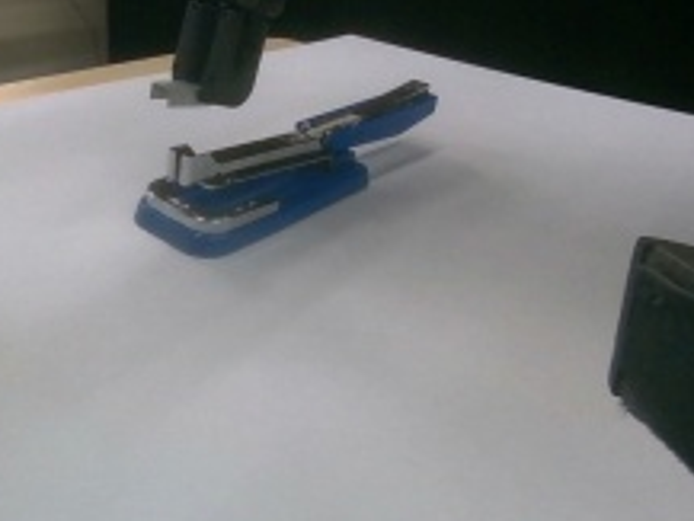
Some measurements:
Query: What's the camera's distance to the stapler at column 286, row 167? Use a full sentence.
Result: The camera is separated from the stapler at column 286, row 167 by 34.7 centimeters.
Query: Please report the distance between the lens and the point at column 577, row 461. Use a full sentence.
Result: The distance between the lens and the point at column 577, row 461 is 23.2 centimeters.
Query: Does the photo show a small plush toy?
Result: no
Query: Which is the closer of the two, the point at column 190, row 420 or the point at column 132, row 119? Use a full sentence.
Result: Between the point at column 190, row 420 and the point at column 132, row 119, the lens is nearest to the point at column 190, row 420.
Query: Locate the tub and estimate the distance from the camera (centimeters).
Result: I don't see any tub in this image.
